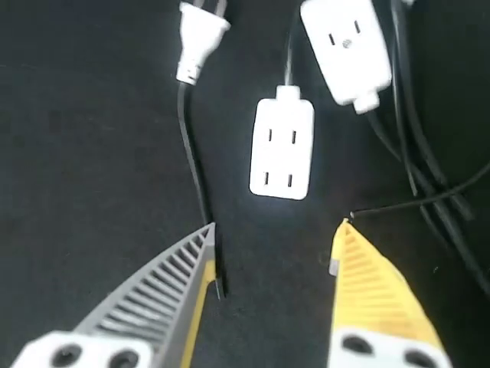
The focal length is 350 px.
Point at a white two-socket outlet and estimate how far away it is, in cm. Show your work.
Pixel: (282, 149)
Edges: (277, 196), (287, 86)
Span in pixels = √((287 − 277)² + (196 − 86)²) = 110 px
Real span ≈ 5.6 cm
Depth = focal length × real span ÷ span in pixels = 350 × 5.6 ÷ 110 = 17.8 cm
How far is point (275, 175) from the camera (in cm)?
17.9
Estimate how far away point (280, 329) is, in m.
0.20
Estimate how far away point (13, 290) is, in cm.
24.2
